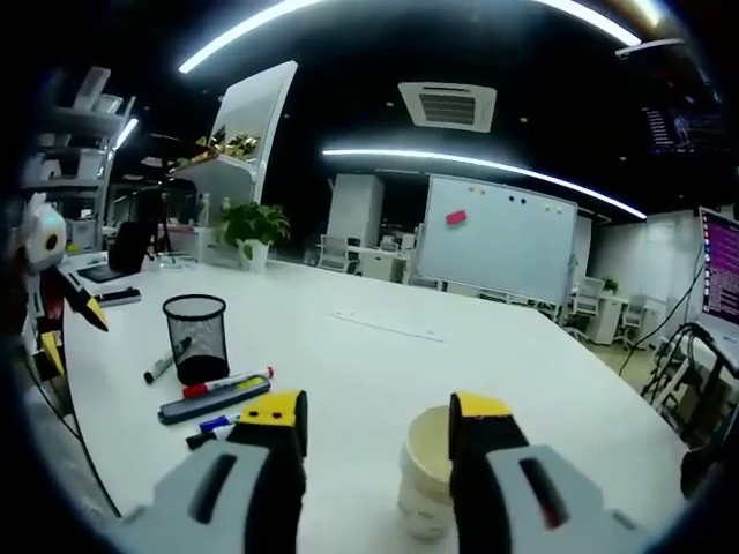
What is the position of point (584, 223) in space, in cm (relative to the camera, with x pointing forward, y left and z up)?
(385.2, -452.1, 118.7)

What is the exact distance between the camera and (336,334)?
0.48 meters

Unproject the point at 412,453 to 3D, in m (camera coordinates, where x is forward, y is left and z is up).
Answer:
(0.103, -0.017, -0.093)

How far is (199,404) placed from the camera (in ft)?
0.58

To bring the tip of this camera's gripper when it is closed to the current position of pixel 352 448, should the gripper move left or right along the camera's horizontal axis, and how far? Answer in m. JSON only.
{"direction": "left", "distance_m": 0.038}

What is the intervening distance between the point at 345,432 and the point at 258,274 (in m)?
0.88

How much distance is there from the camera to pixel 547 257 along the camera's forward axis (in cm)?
108.1

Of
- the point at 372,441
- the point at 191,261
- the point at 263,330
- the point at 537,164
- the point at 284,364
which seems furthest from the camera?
the point at 537,164

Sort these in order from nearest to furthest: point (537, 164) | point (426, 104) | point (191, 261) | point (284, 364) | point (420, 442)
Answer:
point (420, 442) < point (284, 364) < point (191, 261) < point (426, 104) < point (537, 164)

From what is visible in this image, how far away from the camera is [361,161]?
476.4 centimetres

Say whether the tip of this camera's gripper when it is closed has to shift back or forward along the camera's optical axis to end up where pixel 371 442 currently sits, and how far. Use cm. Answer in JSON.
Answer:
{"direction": "forward", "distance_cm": 7.9}

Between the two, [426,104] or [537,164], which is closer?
[426,104]

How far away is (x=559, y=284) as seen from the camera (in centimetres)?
106.7

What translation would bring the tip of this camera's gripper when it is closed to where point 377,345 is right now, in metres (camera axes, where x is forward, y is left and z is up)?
(0.328, 0.016, -0.076)

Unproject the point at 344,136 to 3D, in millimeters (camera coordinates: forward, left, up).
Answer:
(3403, 558, 2244)

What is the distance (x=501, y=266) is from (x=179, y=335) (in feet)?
4.32

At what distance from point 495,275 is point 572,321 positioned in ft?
9.71

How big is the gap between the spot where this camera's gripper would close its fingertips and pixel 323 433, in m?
0.15

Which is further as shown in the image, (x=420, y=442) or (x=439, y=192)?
(x=439, y=192)

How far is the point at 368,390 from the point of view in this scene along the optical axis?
30.4 cm

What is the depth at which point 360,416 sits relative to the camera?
0.813 feet

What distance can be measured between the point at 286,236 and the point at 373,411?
1042 mm

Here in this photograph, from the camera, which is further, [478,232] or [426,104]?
[426,104]

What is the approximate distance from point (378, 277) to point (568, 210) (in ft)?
8.18

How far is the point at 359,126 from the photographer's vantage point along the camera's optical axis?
2994 mm

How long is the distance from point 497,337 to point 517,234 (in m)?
0.81

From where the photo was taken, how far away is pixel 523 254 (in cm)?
113.1
